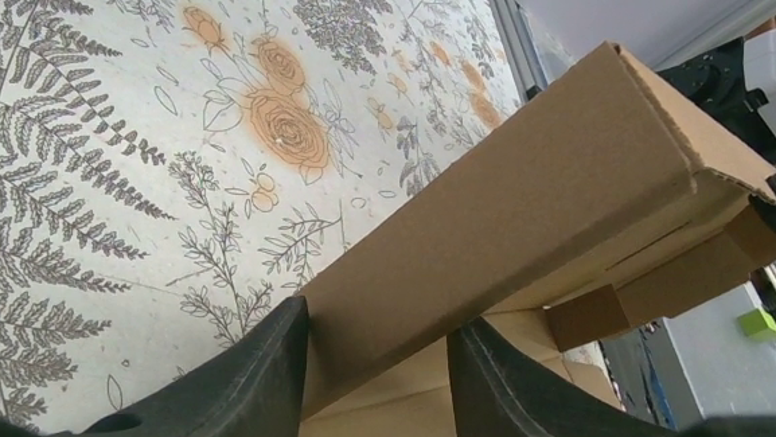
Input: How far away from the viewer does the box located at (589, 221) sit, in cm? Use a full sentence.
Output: In this image, the depth of the box located at (589, 221) is roughly 10.1 centimeters.
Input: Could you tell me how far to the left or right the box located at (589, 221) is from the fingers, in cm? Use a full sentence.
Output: The side offset from the fingertips to the box located at (589, 221) works out to 3.7 centimeters right.
